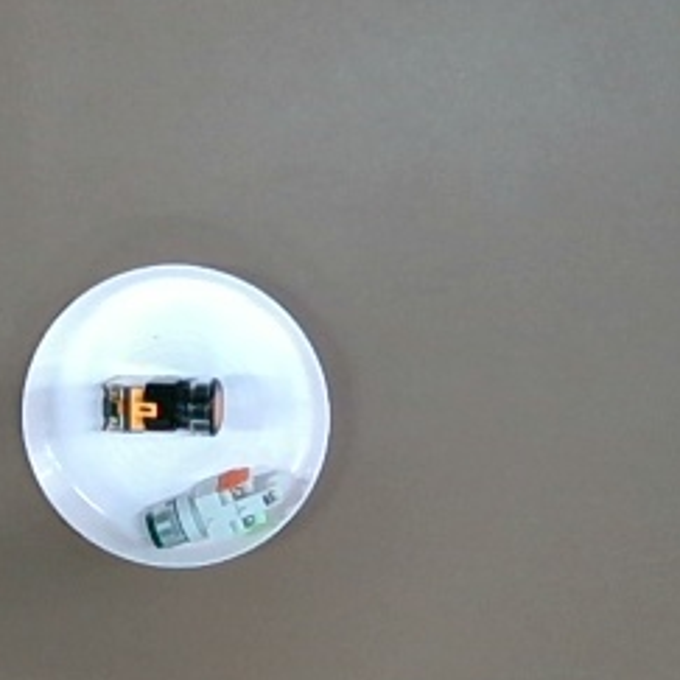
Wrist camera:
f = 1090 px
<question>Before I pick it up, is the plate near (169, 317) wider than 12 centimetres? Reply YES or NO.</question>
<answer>YES</answer>
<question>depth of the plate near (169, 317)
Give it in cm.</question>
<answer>65.7 centimetres</answer>
